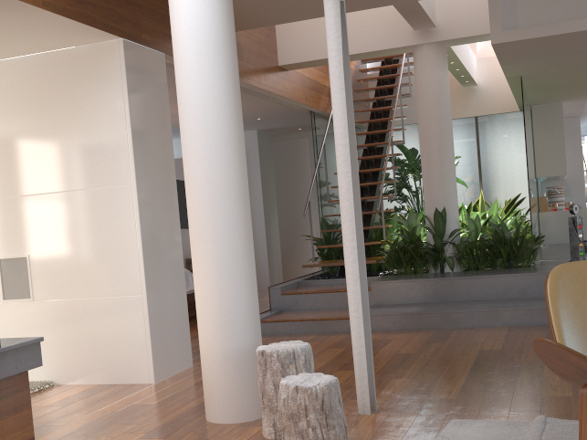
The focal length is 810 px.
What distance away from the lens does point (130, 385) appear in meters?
5.30

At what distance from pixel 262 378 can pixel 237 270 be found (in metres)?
0.60

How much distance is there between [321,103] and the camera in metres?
9.80

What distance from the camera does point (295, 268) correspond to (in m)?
13.1

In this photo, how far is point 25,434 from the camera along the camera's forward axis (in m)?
3.97

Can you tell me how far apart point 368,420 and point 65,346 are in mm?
2506

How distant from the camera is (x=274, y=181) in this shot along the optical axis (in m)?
12.4

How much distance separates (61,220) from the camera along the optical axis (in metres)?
5.48

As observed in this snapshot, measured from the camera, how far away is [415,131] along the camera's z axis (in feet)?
40.4

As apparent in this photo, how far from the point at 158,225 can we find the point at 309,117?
5703 mm

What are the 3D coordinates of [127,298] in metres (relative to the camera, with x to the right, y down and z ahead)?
(-1.11, 0.52, 5.34)

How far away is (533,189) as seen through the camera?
979cm

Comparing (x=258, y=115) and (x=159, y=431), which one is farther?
(x=258, y=115)

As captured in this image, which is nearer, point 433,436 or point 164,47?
point 433,436

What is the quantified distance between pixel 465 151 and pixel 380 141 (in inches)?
92.3

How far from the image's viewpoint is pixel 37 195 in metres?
5.53

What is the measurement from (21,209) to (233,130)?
7.19ft

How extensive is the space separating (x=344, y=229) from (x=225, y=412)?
43.6 inches

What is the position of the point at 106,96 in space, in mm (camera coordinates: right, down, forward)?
(-1233, -813, 5347)

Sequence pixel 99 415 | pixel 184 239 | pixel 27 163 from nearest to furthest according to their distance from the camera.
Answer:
pixel 99 415, pixel 27 163, pixel 184 239

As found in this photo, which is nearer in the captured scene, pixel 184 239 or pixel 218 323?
pixel 218 323

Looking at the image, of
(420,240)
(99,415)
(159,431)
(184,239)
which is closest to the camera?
(159,431)

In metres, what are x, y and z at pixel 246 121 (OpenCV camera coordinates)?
(-0.62, -1.30, 10.85)
